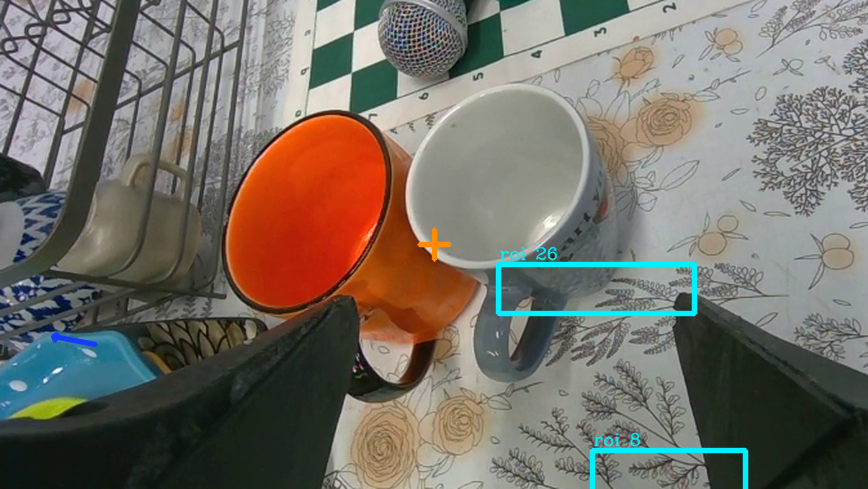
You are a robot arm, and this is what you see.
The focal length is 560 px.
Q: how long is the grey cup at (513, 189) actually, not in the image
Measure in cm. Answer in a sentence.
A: It measures roughly 8.6 cm.
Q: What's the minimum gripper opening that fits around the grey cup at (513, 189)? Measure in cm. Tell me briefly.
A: Around 6.0 cm across.
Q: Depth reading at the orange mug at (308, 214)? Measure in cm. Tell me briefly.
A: Roughly 27.2 cm from the viewpoint.
